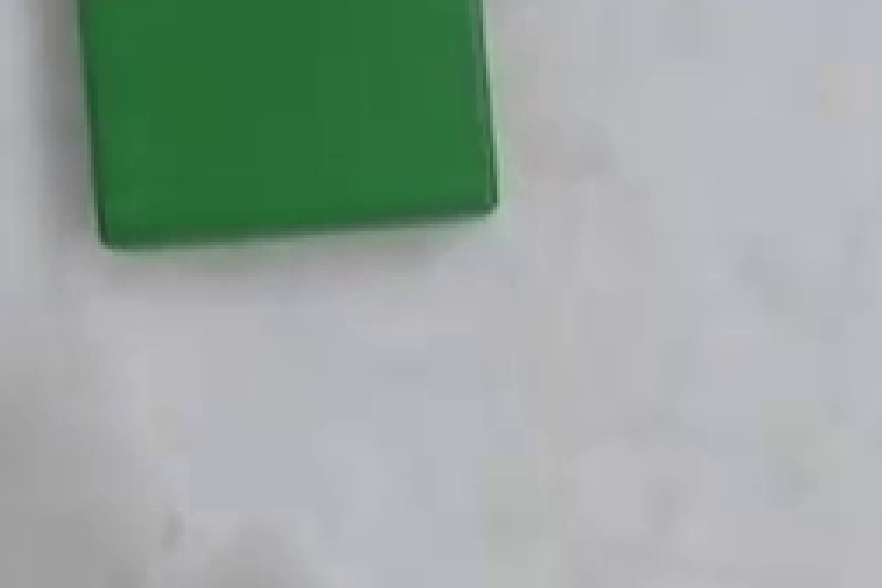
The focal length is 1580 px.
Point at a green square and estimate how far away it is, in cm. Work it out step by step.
Position in the image: (285, 26)
Edges: (82, 49), (480, 12)
Size in pixels = sqrt((480 - 82)**2 + (49 - 12)**2) = 400 px
Physical size ~ 3.4 cm
Distance from the camera = focal length * physical size / size in pixels = 1580 * 3.4 / 400 = 13.4 cm
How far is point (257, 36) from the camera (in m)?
0.136
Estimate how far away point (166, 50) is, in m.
0.136
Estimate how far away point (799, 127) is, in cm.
14.5
